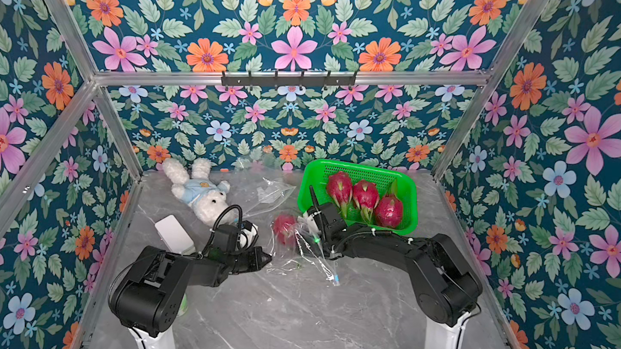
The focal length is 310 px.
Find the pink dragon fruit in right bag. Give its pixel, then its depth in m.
(366, 193), 1.039 m
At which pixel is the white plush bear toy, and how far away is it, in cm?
(196, 187), 105.4 cm
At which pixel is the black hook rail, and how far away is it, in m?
(249, 80), 0.927 m
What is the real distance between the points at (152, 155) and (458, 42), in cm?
106.1
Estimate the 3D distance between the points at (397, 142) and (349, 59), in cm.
38.8
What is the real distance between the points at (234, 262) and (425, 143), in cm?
83.2
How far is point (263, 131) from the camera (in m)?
1.118
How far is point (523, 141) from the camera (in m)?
0.852
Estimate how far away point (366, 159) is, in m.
1.221
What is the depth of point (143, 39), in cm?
87.0
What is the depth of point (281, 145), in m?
1.164
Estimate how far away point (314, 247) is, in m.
0.846
